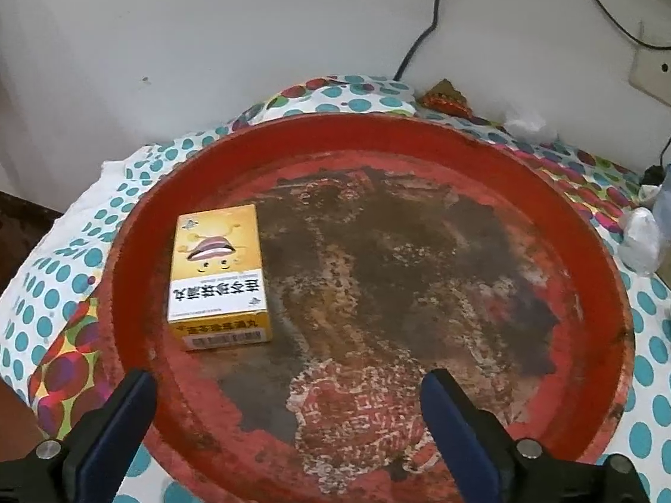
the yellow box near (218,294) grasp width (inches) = 2
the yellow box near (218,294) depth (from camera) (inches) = 7
